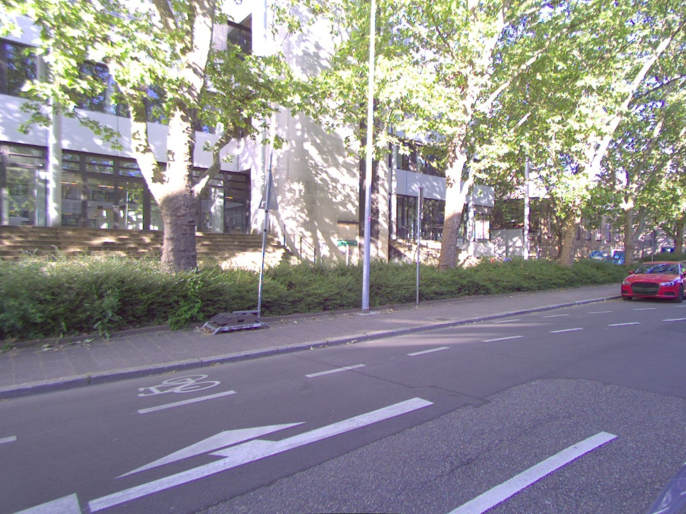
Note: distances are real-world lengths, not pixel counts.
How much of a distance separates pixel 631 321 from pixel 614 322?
53cm

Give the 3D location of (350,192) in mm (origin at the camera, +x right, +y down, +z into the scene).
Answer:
(393, -2998, 20674)

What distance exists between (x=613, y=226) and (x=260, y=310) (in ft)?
217

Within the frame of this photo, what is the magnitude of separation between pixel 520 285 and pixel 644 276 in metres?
4.26

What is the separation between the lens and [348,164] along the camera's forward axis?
20608 millimetres

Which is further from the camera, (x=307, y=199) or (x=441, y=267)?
(x=307, y=199)

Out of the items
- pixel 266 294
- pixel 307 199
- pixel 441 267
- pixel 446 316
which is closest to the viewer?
pixel 266 294

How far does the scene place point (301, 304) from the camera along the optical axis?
980 cm

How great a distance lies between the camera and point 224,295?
8540 mm

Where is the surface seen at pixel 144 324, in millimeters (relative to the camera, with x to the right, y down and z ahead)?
(-3522, 1143, 7707)

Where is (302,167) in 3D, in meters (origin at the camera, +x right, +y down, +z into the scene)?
(-1.79, -3.90, 19.16)

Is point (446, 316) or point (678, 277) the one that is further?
point (678, 277)

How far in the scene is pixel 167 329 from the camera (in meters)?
7.78

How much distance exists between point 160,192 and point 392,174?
55.5 feet

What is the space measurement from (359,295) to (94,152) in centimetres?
1446

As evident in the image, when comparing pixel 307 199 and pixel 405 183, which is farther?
pixel 405 183

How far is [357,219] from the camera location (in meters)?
21.0

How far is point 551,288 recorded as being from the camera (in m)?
16.8

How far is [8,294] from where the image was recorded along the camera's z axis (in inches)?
262

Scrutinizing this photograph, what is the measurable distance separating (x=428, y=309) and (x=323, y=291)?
3002 mm

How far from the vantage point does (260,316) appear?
8.61m

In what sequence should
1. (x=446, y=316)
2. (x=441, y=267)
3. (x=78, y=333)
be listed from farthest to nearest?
(x=441, y=267) → (x=446, y=316) → (x=78, y=333)

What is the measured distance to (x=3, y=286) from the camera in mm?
6277
